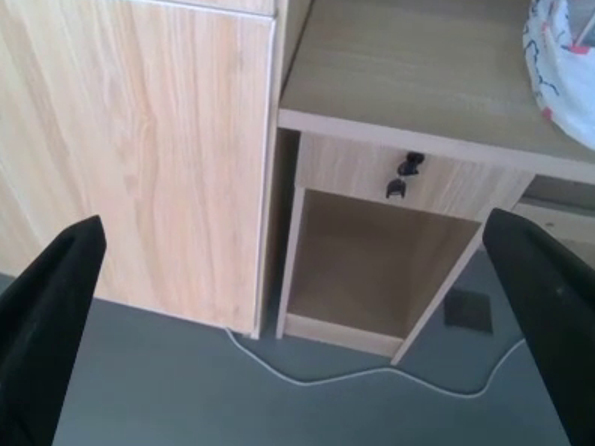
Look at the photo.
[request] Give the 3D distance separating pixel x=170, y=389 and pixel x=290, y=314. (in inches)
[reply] The real-world distance between pixel x=170, y=389 and pixel x=290, y=314 is approximately 12.0 inches.
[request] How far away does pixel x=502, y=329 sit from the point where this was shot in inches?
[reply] Seen from the camera, pixel x=502, y=329 lies at a depth of 46.4 inches.
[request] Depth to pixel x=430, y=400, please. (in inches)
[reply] Along the camera's viewing axis, pixel x=430, y=400 is 42.0 inches out.
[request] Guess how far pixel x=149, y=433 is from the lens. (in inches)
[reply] In camera coordinates, pixel x=149, y=433 has a depth of 37.8 inches.
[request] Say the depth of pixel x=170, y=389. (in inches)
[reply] The estimated depth of pixel x=170, y=389 from the camera is 40.0 inches.
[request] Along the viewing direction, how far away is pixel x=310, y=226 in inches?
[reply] The camera is separated from pixel x=310, y=226 by 45.3 inches.
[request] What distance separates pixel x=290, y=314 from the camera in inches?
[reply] Pixel x=290, y=314 sits 39.9 inches from the camera.
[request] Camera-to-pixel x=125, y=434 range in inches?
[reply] From where the picture was taken, pixel x=125, y=434 is about 37.5 inches away.
